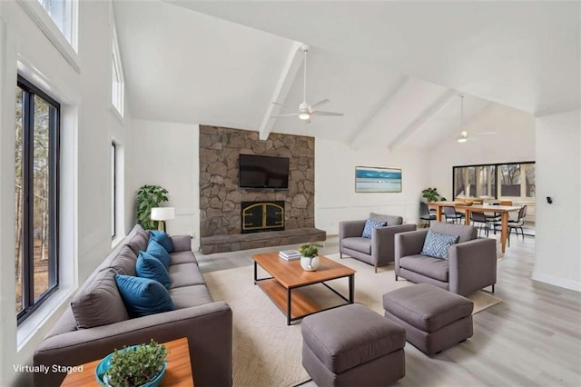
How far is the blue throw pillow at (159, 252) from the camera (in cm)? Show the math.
Edges: (147, 244), (171, 262)
Real size ~ 35.3 cm
Apparent size = sqrt((171 - 147)**2 + (262 - 244)**2) = 30 px
Focal length ~ 250 px
Distance = focal length * real size / apparent size = 250 * 35.3 / 30 = 294.2 cm
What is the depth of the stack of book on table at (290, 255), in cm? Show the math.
Edges: (279, 256), (300, 254)
Real size ~ 29.7 cm
Apparent size = sqrt((300 - 279)**2 + (256 - 254)**2) = 21 px
Distance = focal length * real size / apparent size = 250 * 29.7 / 21 = 353.6 cm
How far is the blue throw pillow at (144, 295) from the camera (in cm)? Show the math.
Edges: (115, 275), (173, 308)
Real size ~ 44.0 cm
Apparent size = sqrt((173 - 115)**2 + (308 - 275)**2) = 67 px
Distance = focal length * real size / apparent size = 250 * 44.0 / 67 = 164.2 cm
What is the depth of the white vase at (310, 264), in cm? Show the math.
Edges: (300, 263), (319, 263)
Real size ~ 22.3 cm
Apparent size = 319 - 300 = 19 px
Distance = focal length * real size / apparent size = 250 * 22.3 / 19 = 293.4 cm
